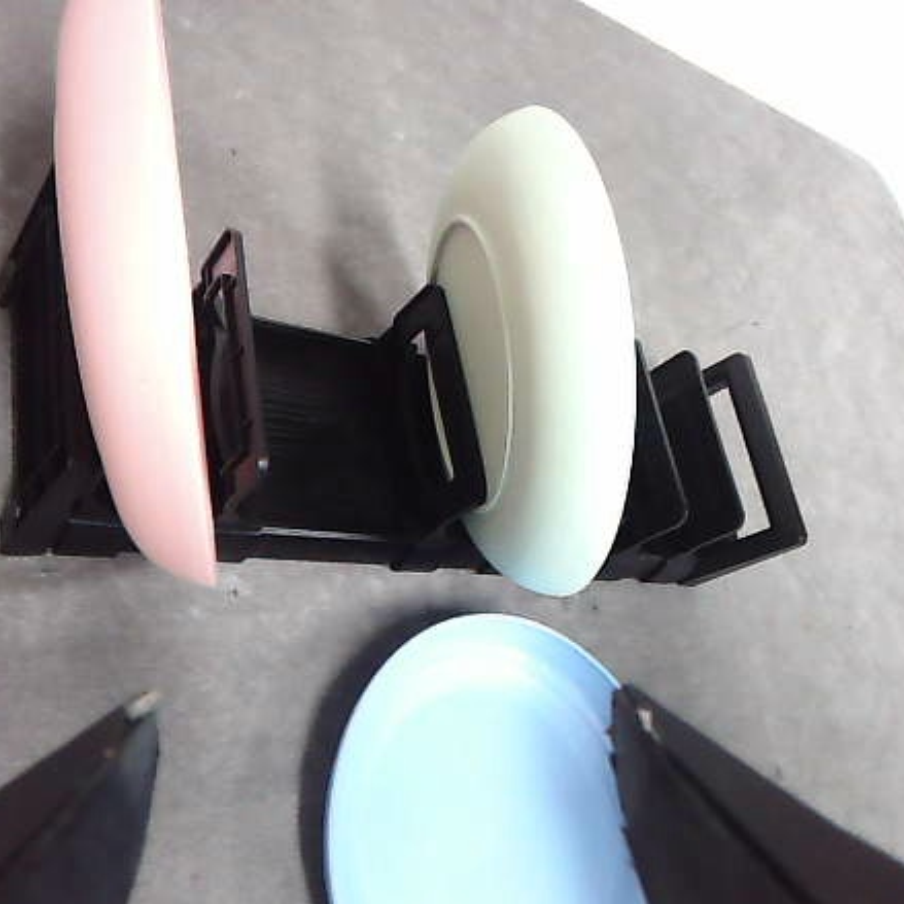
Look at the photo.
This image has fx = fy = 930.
Question: Which side edge of the image, right or left, would the pink plate at (116,159) reach if pushed sideways along the longest route out?
[A] left
[B] right
Answer: [B] right

Question: Would the horizontal pixel coordinate of the centre be smaller than that of the pink plate at (116,159)?
[A] no
[B] yes
Answer: [A] no

